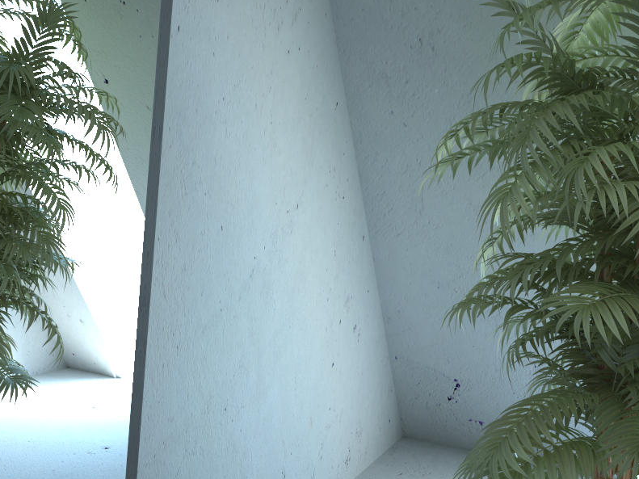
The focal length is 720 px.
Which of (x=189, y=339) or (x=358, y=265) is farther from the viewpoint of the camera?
(x=358, y=265)

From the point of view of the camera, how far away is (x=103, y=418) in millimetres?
1581

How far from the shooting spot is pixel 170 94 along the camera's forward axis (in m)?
1.66

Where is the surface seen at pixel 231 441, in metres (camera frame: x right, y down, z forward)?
(-0.25, 0.58, 2.08)

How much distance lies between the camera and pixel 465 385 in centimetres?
333

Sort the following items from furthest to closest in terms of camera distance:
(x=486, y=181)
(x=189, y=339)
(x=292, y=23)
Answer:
(x=486, y=181) → (x=292, y=23) → (x=189, y=339)

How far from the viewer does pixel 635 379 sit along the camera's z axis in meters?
1.44

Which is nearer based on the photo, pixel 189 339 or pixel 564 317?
pixel 564 317

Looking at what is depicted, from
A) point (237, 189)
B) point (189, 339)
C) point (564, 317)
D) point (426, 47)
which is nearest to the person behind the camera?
point (564, 317)

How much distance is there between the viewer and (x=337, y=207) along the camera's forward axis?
2647 mm

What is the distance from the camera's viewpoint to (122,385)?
163 centimetres

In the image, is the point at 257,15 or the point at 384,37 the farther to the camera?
the point at 384,37

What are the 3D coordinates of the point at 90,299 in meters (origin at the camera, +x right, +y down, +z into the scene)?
(-0.48, 0.12, 1.51)

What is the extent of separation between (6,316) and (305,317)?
1.28m

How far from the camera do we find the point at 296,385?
2458 millimetres

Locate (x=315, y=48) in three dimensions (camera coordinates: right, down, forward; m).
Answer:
(-0.01, -0.63, 2.35)

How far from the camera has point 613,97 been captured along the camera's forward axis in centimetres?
148

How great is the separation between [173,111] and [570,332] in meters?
1.03

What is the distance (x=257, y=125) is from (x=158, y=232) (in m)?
0.52

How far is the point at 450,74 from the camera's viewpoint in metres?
2.41

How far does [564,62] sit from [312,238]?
1.11 metres

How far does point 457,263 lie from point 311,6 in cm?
119

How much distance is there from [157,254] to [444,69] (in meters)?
1.24
